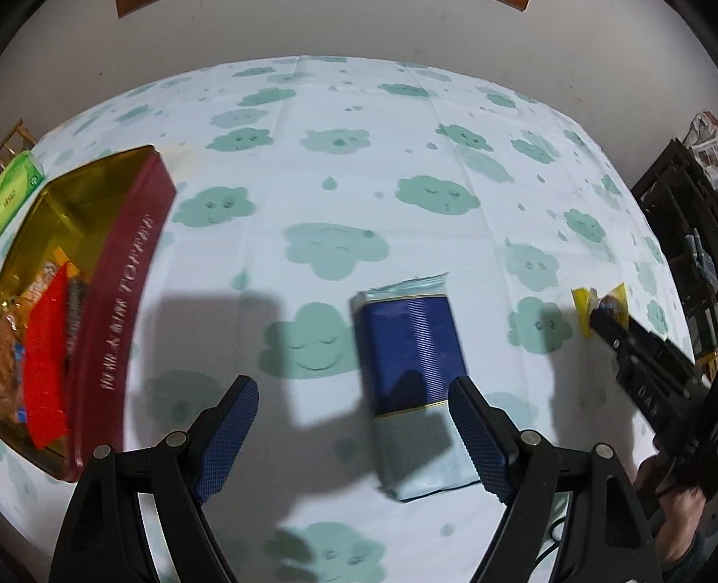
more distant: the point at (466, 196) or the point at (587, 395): the point at (466, 196)
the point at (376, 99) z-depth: 11.5 inches
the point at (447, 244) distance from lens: 7.9 inches
